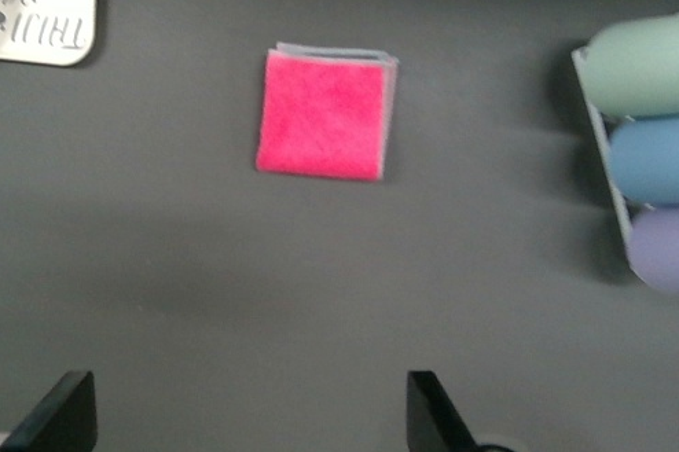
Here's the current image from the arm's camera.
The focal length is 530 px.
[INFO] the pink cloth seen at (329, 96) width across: 12cm
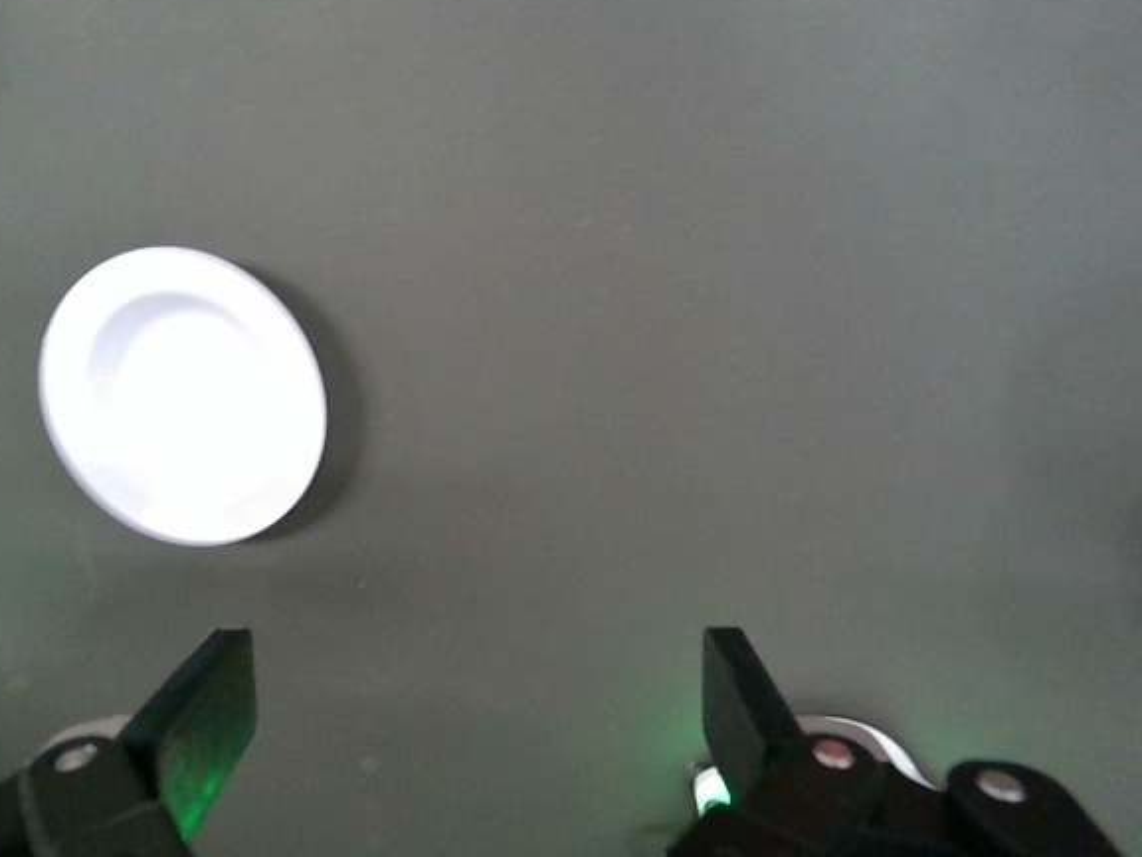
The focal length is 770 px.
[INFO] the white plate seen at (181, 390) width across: 22cm
